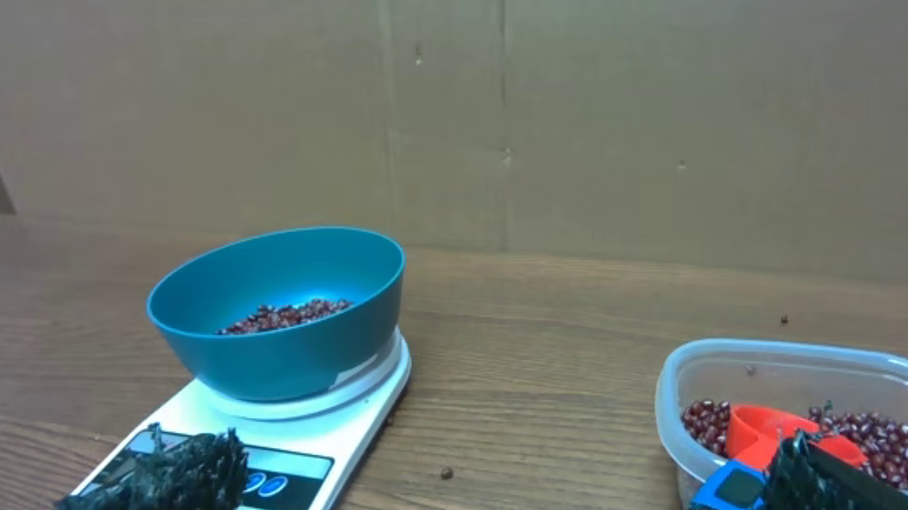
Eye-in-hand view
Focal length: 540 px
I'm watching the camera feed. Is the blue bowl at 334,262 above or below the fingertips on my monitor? above
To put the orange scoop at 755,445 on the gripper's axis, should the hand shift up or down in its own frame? down
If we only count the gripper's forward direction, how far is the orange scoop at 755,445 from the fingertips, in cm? about 12.9 cm
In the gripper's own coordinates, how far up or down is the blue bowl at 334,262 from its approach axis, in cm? 11.4 cm down
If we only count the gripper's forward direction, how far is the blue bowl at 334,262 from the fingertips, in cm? about 33.9 cm
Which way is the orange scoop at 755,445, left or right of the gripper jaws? right
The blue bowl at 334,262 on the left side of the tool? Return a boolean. true
